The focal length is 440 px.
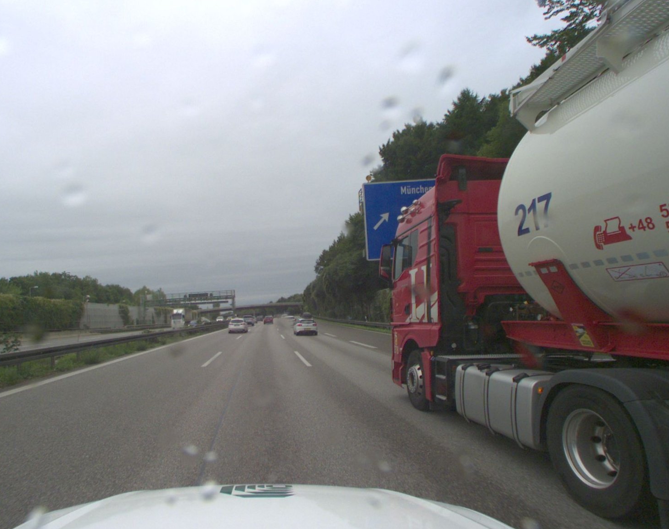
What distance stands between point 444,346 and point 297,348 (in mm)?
15262

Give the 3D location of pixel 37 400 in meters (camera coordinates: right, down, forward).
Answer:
(-5.57, 2.49, 7.23)

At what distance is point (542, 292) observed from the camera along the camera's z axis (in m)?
6.15

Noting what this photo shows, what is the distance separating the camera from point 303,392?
8.84 metres

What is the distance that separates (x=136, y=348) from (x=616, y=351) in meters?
20.3

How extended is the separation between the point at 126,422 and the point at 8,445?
5.19 feet

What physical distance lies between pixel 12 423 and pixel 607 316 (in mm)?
7516

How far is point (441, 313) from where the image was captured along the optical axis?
6.55 meters

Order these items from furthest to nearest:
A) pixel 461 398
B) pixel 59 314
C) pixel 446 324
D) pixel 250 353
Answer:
pixel 59 314, pixel 250 353, pixel 446 324, pixel 461 398

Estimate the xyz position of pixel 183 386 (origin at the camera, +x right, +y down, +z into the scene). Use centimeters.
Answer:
(-341, 270, 933)

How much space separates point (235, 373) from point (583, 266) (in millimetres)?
9395

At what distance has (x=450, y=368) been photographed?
6134mm

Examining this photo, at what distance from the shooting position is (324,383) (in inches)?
397

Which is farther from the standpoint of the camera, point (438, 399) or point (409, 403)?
point (409, 403)

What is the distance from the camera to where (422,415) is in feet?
22.9

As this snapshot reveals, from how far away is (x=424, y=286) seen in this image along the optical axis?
23.6 feet

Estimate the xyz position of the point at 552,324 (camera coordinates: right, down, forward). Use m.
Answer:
(2.16, 0.63, 4.96)

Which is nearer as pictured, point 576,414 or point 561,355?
point 576,414

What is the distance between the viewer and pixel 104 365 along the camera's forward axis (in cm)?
1325

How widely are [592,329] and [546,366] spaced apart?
3.46ft

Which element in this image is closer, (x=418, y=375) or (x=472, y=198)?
(x=472, y=198)

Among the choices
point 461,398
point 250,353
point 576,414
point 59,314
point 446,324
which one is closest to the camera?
point 576,414

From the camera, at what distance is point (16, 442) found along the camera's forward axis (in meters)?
4.57
